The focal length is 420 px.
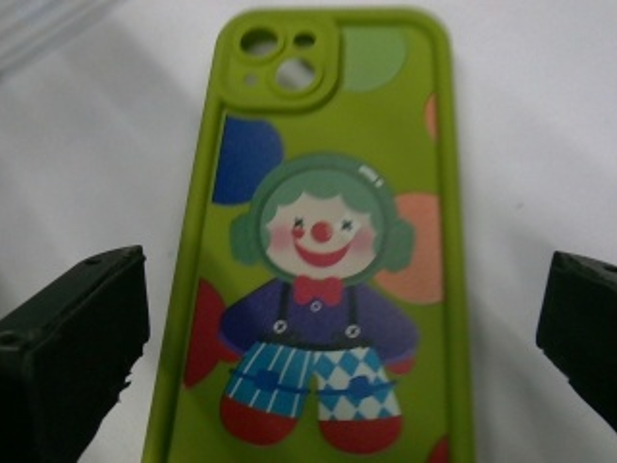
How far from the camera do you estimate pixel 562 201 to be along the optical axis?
0.401 ft

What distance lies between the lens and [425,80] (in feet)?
0.41

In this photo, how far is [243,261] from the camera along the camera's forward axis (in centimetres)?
11.1

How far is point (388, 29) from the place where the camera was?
0.13 meters

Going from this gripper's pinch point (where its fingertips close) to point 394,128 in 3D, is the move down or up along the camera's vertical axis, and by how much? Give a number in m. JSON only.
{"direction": "up", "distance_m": 0.038}

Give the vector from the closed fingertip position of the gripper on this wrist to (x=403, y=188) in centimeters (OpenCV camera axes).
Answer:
(1.9, -2.0, 0.2)

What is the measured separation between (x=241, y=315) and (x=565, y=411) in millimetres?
84

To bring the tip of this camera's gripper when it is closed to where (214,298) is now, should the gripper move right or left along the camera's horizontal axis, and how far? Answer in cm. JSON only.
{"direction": "left", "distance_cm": 3.1}

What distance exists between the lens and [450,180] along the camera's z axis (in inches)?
4.46

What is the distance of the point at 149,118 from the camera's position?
0.14m

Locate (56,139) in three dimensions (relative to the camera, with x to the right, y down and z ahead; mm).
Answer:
(-87, -32, 142)

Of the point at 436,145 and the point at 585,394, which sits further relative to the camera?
the point at 436,145

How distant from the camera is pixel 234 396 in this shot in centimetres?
10.0

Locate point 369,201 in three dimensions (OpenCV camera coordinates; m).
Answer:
(0.016, -0.008, 0.114)

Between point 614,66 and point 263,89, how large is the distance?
11.3 centimetres

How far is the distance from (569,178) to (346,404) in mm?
92

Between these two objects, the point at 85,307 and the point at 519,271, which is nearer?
the point at 85,307

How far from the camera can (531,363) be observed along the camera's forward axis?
108mm

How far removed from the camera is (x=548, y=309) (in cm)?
8.5

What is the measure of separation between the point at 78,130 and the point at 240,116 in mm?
61

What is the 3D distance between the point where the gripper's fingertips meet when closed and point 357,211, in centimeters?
1.6

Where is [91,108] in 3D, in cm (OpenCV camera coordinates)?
(-7.7, -4.3, 14.6)

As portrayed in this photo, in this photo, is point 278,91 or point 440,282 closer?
point 440,282

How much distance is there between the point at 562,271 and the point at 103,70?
157 millimetres

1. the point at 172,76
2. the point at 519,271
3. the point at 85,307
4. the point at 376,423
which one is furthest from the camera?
the point at 172,76

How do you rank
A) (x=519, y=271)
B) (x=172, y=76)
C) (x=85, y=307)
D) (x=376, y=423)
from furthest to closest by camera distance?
1. (x=172, y=76)
2. (x=519, y=271)
3. (x=376, y=423)
4. (x=85, y=307)

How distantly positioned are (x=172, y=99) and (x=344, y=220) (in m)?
0.08
